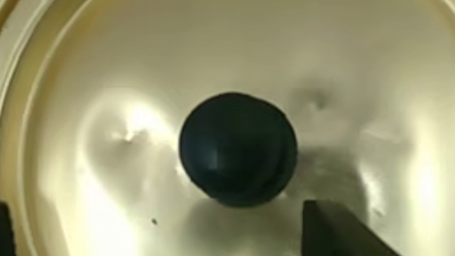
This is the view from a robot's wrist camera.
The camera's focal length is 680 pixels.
grip width for the round black knob (centimetres): 3
the round black knob vs the lid farther: lid
the round black knob near 237,137 ↔ the lid near 263,32 distance (centimetres): 4
